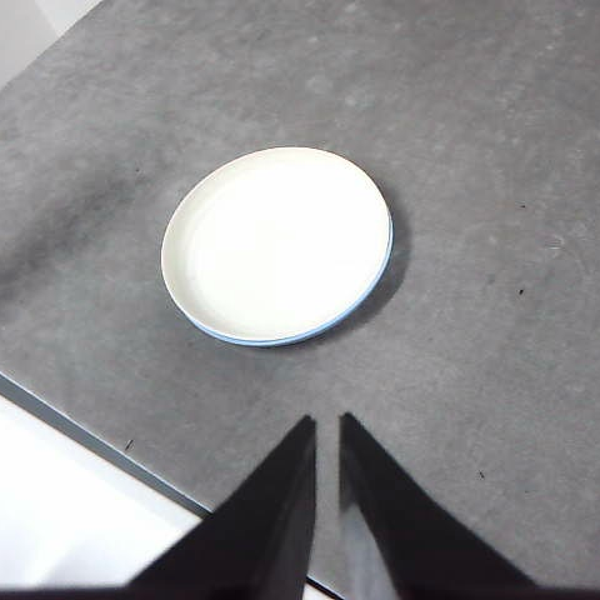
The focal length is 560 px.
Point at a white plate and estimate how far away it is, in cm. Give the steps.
Location: (278, 244)
Edge pixels: (172, 298), (380, 194)
Size in pixels = sqrt((380 - 172)^2 + (298 - 194)^2) = 233 px
True size: about 20.0 cm
Depth = focal length * true size / size in pixels = 560 * 20.0 / 233 = 48.1 cm
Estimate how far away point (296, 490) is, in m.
0.09
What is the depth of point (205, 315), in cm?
47.5
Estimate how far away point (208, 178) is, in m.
0.55
